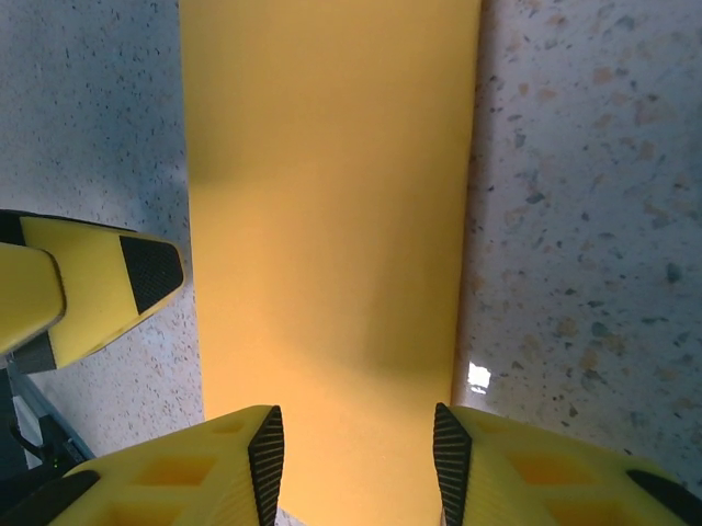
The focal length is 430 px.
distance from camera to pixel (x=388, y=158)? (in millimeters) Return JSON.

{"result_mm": 101}

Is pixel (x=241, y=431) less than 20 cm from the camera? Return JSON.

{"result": true}

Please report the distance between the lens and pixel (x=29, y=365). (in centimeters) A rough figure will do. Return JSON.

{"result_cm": 16}

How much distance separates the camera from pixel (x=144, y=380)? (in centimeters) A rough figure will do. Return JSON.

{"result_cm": 25}

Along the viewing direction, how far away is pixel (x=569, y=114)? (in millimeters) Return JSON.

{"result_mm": 77}

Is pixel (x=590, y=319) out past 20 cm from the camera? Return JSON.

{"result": false}

